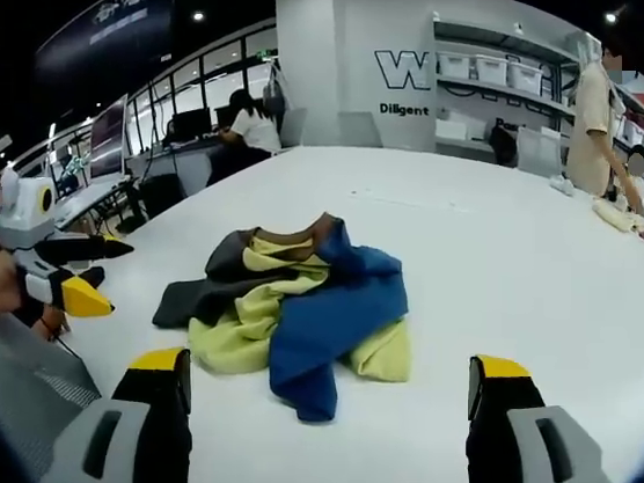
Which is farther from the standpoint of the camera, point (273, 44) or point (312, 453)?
point (273, 44)

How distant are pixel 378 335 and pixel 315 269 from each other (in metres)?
0.100

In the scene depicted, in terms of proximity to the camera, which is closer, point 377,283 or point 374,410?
point 374,410

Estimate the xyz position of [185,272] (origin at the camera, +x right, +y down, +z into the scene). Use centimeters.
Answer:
(-21.1, 4.8, 33.5)

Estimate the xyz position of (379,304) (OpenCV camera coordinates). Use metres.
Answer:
(0.055, 0.060, 0.224)

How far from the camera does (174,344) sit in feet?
0.724

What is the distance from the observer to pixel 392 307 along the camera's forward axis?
8.72 inches

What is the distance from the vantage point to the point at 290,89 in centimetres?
225.7

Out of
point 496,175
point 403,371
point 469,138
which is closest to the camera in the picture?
point 403,371

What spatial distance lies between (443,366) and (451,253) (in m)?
0.194

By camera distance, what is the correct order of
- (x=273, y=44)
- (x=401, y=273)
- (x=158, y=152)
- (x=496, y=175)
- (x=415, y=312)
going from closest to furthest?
(x=415, y=312), (x=401, y=273), (x=496, y=175), (x=158, y=152), (x=273, y=44)

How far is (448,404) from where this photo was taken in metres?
0.150

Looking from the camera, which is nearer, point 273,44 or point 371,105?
point 371,105

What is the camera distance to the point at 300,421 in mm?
156

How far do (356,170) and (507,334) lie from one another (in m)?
0.624

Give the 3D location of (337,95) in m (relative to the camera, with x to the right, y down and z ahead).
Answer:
(0.156, -1.493, 2.176)

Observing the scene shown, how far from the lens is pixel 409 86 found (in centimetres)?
208.2

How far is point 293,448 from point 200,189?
2.361m

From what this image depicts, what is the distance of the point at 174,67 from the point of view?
3.221 m

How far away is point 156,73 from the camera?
11.002 feet

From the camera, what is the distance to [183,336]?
0.232 m

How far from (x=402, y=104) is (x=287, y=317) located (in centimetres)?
267.5

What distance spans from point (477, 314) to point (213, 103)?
455.0 centimetres
